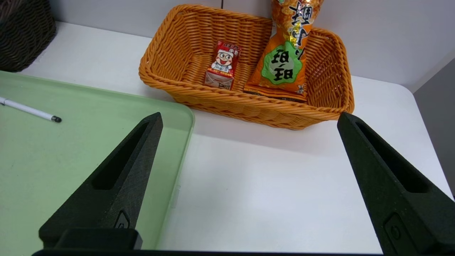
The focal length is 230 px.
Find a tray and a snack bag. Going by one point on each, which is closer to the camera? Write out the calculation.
Tray: at (52, 153), depth ~ 31.8 cm
Snack bag: at (220, 72), depth ~ 36.7 cm
Depths: 31.8 < 36.7
Closer: tray
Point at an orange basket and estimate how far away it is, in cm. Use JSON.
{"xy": [196, 25], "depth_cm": 41.6}
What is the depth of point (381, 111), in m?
0.426
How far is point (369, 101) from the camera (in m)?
0.437
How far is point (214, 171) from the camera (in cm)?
32.9
